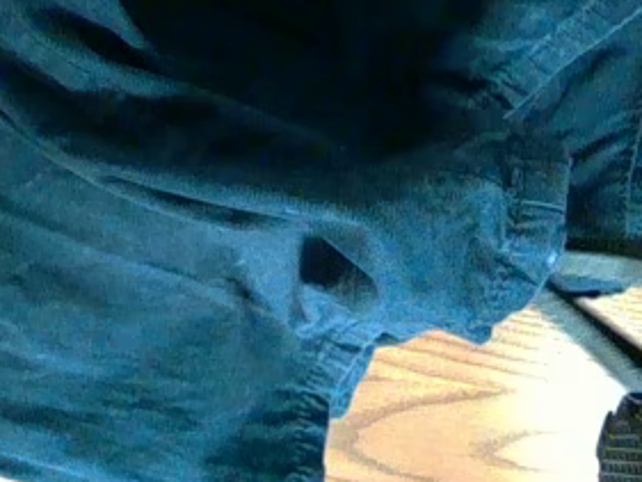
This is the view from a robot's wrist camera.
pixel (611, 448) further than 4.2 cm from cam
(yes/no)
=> Yes.
